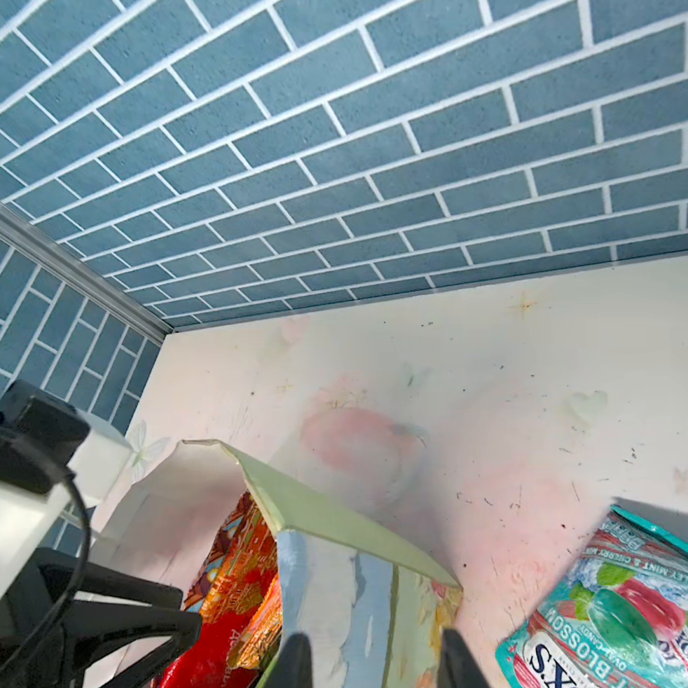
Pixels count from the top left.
* **the teal packet seen at x=628, y=658 lateral position vs fingertips:** Right: 180 mm
* **the teal packet seen at x=628, y=658 vertical alignment error from the tool axis, hand camera:** Down: 212 mm
* **the teal packet seen at x=628, y=658 depth along approach from fingertips:** 148 mm
